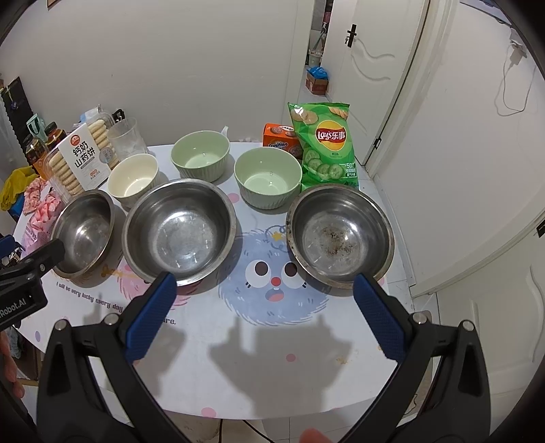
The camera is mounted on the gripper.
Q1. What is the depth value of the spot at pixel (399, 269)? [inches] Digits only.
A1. 41.8

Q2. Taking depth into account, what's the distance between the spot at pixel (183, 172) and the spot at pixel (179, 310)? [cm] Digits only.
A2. 24.0

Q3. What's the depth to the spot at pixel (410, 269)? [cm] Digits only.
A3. 101.6

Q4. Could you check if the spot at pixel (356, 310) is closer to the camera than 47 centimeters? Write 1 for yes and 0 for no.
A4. 1

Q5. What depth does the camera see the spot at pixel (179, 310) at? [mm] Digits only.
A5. 270

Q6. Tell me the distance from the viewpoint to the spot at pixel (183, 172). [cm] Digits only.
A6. 36.1

